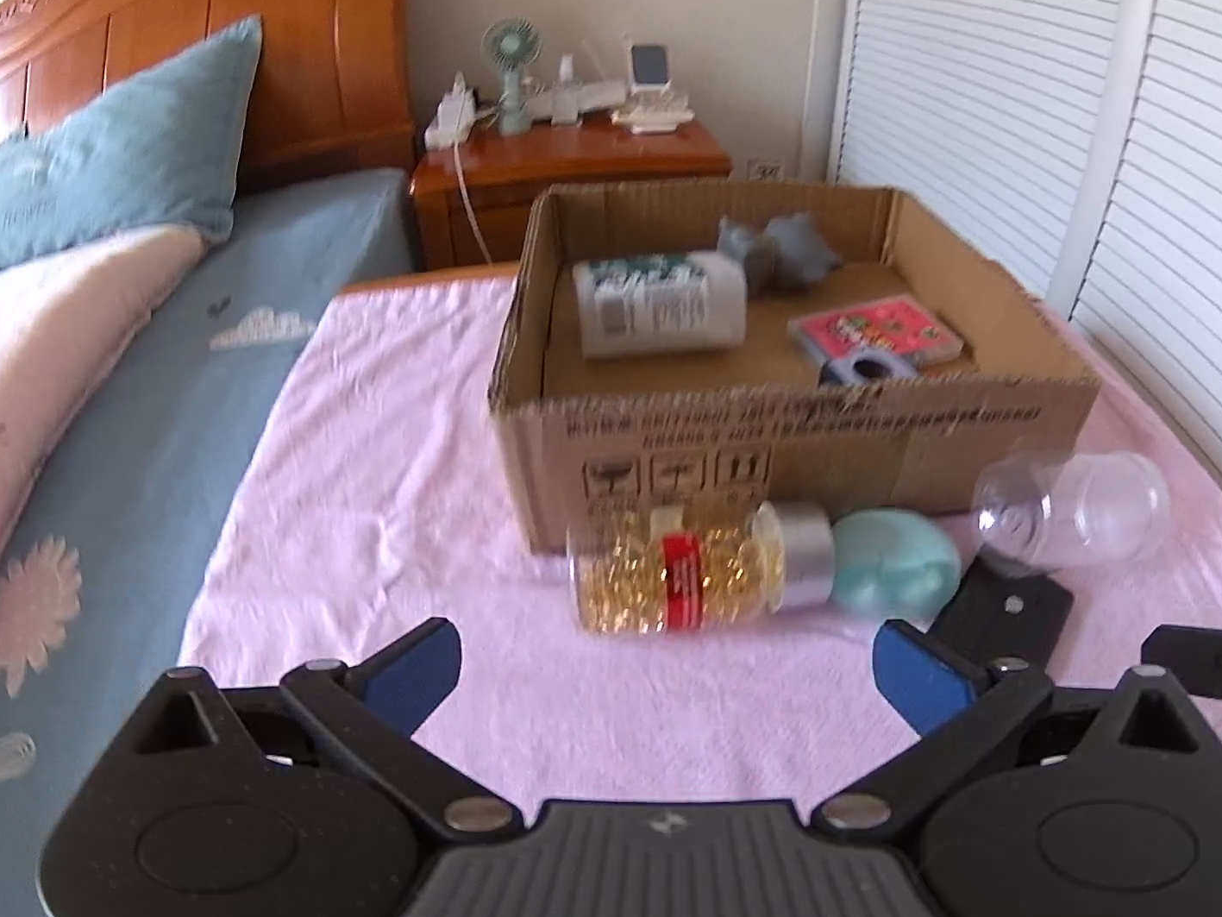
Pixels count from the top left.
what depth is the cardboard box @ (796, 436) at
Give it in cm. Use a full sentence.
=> The depth of the cardboard box @ (796, 436) is 22.6 centimetres.
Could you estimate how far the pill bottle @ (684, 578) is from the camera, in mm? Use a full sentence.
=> From the lens, the pill bottle @ (684, 578) is about 208 millimetres away.
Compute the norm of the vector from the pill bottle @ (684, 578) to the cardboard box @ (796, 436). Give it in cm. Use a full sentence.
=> The distance from the pill bottle @ (684, 578) to the cardboard box @ (796, 436) is 6.5 centimetres.
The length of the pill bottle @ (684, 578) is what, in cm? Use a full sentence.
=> In real life, the pill bottle @ (684, 578) is about 9.3 centimetres long.
